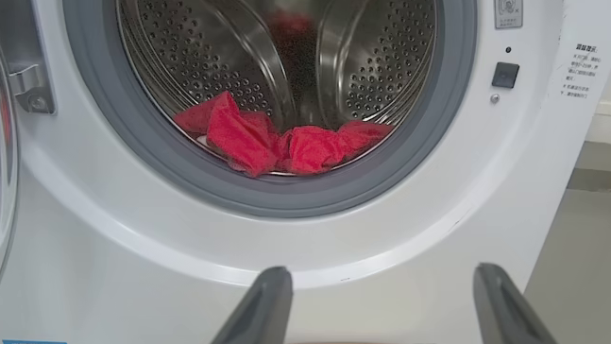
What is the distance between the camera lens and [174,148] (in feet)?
1.444

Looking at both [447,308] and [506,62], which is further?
[447,308]

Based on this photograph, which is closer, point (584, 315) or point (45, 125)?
point (45, 125)

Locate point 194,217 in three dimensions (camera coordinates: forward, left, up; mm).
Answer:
(463, 104, -46)

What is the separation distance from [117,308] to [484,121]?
408mm

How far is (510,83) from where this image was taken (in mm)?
398

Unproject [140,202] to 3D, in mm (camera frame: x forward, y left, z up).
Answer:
(453, 150, -30)

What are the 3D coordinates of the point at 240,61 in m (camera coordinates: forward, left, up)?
(0.669, 0.086, 0.149)

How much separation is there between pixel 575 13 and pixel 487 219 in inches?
8.02

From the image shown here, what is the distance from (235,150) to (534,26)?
0.302m

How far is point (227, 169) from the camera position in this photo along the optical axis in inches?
18.64

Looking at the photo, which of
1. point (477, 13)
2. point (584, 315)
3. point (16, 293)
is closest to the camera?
point (477, 13)

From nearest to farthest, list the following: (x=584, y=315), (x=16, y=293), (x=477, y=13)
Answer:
1. (x=477, y=13)
2. (x=16, y=293)
3. (x=584, y=315)

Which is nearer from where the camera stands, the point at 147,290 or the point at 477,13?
the point at 477,13

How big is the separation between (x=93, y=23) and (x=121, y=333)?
310 millimetres

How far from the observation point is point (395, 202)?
0.456 meters

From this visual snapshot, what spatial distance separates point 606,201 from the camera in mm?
1133

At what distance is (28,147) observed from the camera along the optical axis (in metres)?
0.422

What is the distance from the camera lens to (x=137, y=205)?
45.4cm

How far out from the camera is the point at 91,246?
455 mm

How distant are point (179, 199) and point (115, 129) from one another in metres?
0.082

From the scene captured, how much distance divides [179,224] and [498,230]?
317mm

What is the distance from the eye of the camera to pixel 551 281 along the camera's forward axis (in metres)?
0.827
